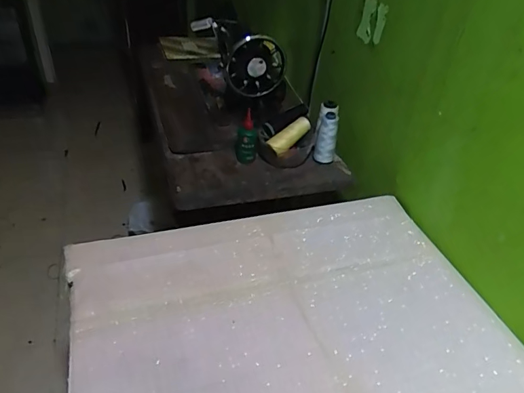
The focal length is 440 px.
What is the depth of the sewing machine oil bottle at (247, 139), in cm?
94.4
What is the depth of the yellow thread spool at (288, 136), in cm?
95.7
